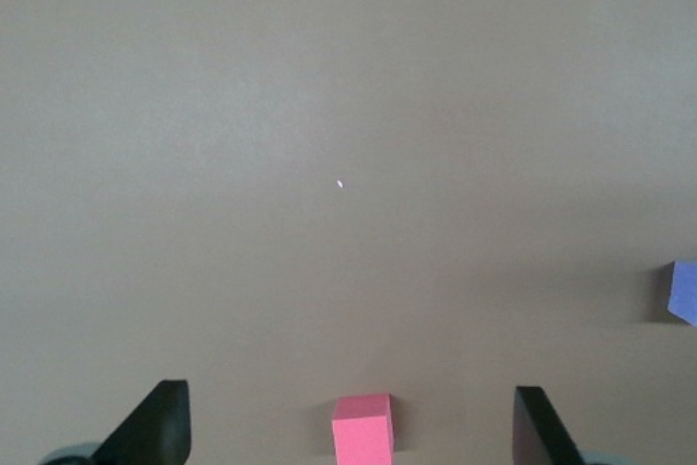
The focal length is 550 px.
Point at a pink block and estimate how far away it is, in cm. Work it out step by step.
Location: (362, 420)
Endpoints: (333, 434), (391, 430)
Apparent size = sqrt((391 - 333)**2 + (434 - 430)**2) = 58 px
Real size ~ 6.4 cm
Distance = focal length * real size / apparent size = 550 * 6.4 / 58 = 60.7 cm
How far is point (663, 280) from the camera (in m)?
0.632
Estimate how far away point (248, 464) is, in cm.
66.7
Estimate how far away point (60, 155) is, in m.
0.637
